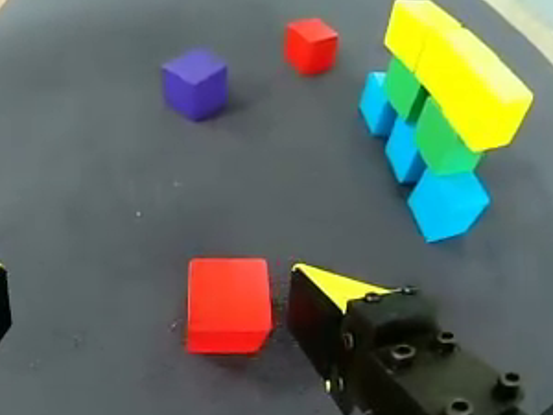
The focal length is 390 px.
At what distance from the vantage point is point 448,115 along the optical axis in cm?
17.5

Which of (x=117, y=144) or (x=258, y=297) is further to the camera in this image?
(x=117, y=144)

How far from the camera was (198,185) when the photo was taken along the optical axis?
206 mm

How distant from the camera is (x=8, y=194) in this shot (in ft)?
0.589

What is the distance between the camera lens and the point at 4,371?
127 millimetres

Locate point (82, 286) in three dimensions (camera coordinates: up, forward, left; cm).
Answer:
(-3.9, 16.0, 8.5)

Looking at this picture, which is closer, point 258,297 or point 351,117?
point 258,297

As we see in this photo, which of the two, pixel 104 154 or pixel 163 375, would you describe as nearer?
pixel 163 375

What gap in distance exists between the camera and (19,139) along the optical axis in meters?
0.205

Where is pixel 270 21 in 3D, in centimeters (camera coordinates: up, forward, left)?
(16.9, 33.2, 0.0)

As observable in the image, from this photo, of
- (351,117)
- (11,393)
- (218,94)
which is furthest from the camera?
(351,117)

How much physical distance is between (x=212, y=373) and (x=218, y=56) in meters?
0.231

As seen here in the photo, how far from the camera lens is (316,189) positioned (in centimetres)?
21.6

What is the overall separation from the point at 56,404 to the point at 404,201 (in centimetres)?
20.0

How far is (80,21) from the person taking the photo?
0.299 metres

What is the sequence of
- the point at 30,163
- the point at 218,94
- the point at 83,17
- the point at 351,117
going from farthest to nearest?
the point at 83,17 > the point at 351,117 > the point at 218,94 > the point at 30,163

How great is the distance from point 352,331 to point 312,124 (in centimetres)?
18.8

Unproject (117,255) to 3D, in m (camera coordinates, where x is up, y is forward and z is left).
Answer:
(-0.024, 0.173, 0.074)

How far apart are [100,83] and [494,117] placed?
24.9 cm

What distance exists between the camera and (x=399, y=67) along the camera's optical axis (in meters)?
0.210

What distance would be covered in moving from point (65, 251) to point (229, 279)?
87 mm

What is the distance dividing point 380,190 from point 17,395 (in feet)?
0.683

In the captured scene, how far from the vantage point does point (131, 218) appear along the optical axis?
18.7 cm
